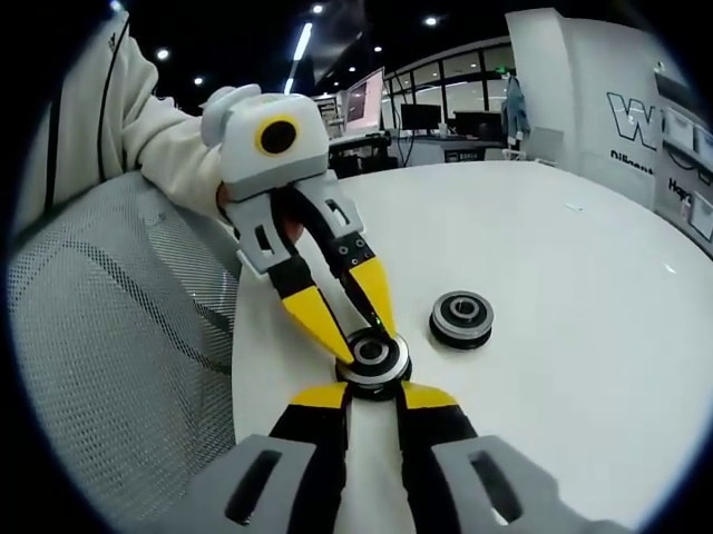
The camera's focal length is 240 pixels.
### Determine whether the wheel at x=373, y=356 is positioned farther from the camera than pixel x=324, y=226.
no

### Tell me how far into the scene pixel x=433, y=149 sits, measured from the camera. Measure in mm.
1939mm.

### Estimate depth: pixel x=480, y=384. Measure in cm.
I'd estimate 11.6cm.

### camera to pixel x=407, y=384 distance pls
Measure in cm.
Somewhere near 10.4cm.

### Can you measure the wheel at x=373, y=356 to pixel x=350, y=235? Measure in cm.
That's roughly 7.4cm.

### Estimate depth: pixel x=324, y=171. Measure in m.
Close to 0.163m.

